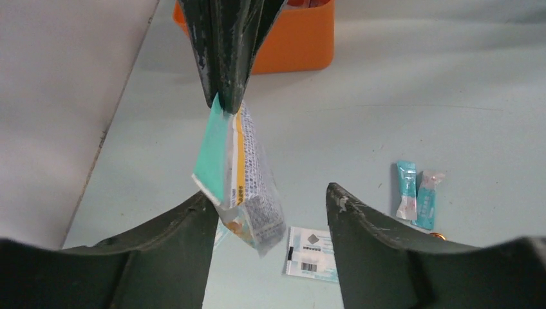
<question>Find: distance between gripper tips and the plastic-wrapped white packet located at 310,259. I need it in millimetres. No need to be exact. Write numbers in words.</question>
<answer>two hundred thirty-four millimetres</answer>
